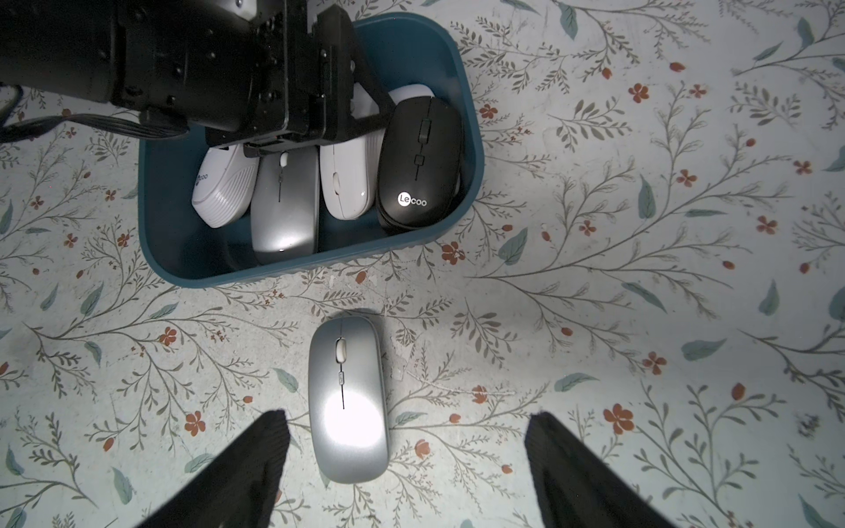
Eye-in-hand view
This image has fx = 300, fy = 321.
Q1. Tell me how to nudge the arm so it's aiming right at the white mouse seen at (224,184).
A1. left: 14.6 centimeters; up: 3.4 centimeters

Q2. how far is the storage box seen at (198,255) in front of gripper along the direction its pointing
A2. 15.3 centimeters

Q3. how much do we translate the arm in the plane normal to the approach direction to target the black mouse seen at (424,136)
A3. right: 0.7 centimeters; up: 6.7 centimeters

